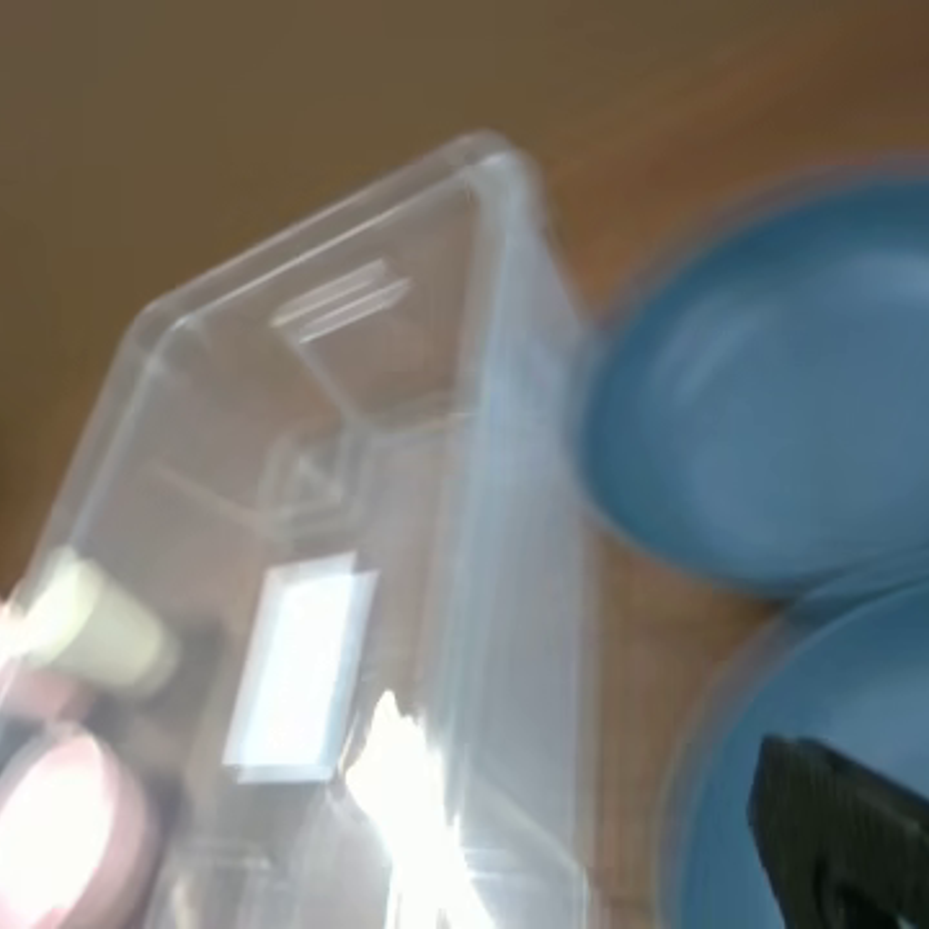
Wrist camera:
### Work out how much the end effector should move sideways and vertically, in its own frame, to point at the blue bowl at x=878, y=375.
Move 21.5 centimeters to the right and 4.4 centimeters down.

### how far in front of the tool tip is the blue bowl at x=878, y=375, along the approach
27.1 centimeters along the approach axis.

